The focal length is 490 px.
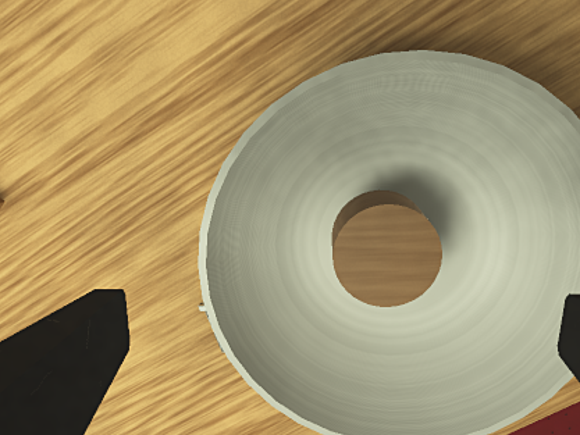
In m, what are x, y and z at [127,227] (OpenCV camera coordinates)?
(-0.076, 0.005, 0.229)

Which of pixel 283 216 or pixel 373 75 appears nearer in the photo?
pixel 373 75

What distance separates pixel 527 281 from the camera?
0.679 feet

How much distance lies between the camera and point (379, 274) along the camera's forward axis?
0.193 metres

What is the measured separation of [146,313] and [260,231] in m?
0.077

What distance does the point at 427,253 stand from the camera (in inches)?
7.46

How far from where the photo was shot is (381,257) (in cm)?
19.1

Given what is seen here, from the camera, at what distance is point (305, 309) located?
22.4cm

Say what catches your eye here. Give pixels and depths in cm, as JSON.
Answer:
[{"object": "bowl", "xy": [490, 216], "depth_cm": 21.1}, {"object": "cylinder", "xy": [384, 249], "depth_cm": 19.0}]

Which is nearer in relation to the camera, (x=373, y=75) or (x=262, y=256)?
(x=373, y=75)

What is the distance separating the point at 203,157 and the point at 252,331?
0.079m

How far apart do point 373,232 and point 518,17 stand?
0.344 feet

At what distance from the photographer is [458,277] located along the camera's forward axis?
0.220 meters

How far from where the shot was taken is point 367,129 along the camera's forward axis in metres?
0.200

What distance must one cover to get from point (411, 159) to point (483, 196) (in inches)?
1.40

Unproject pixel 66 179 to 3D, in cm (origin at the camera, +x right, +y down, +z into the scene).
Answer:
(-10.3, -1.7, 22.5)

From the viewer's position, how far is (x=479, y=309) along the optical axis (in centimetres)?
21.9
